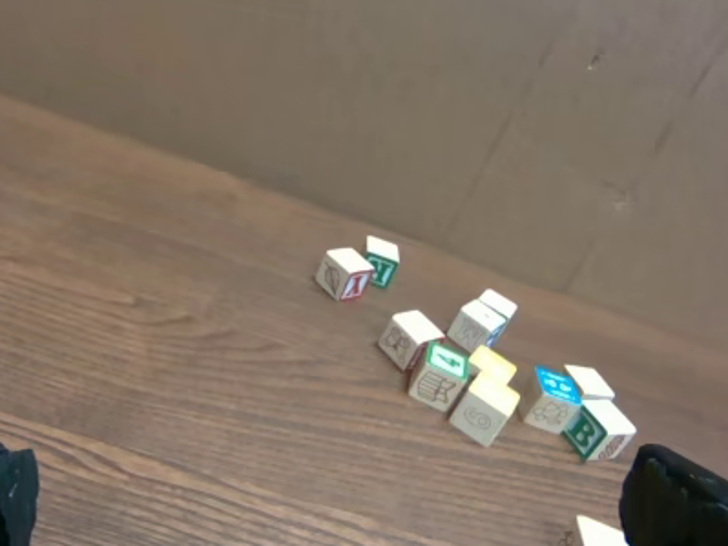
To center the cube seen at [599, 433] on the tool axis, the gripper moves 20.0cm right and 20.6cm down.
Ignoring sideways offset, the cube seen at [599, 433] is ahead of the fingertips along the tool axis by 24.1cm.
